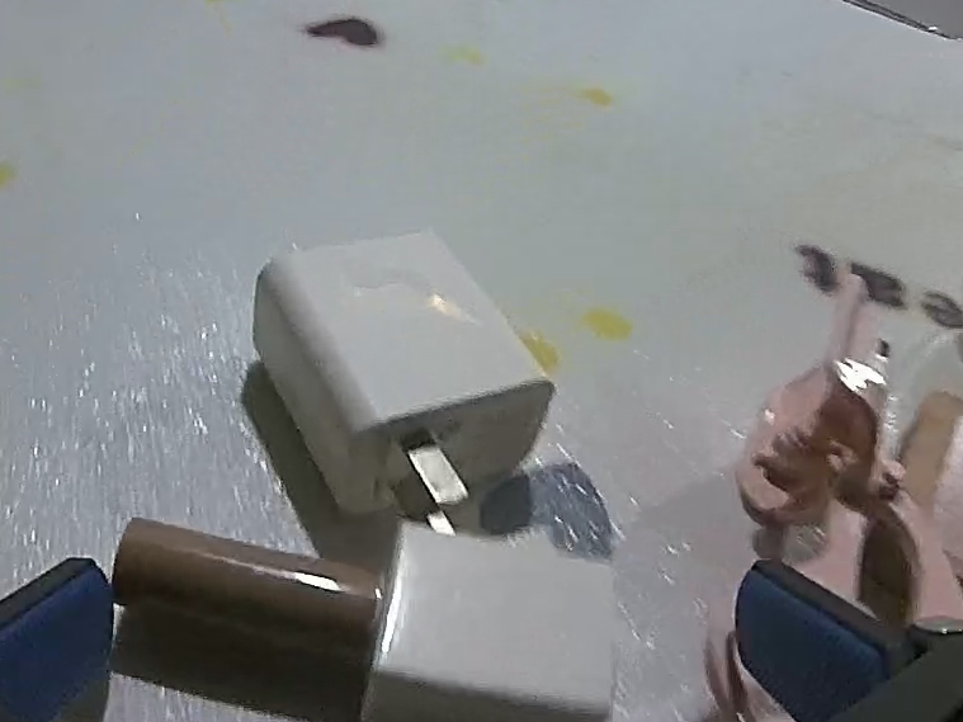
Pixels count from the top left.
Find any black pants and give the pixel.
Not in frame.
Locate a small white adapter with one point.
(491, 647)
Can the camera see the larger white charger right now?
Yep.
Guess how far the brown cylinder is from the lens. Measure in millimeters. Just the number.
150
